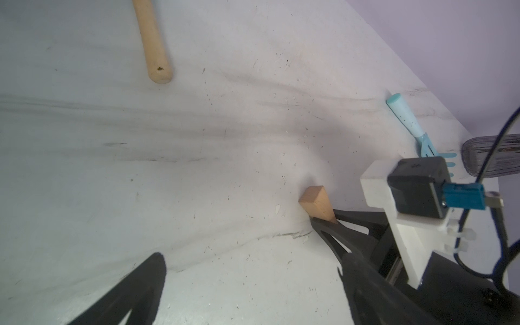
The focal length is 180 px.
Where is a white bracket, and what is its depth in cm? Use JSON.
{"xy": [394, 228], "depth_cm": 14.5}
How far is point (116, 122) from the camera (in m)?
0.170
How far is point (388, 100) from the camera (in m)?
0.370
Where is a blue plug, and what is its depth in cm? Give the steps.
Location: (464, 198)
Endpoints: (464, 184), (464, 208)
Size in the image = 208 − 184 = 24 px
Actual size ≈ 1.5 cm
Distance from the camera = focal length × actual size / size in the image = 180 × 1.5 / 24 = 11.2 cm
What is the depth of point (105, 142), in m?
0.164
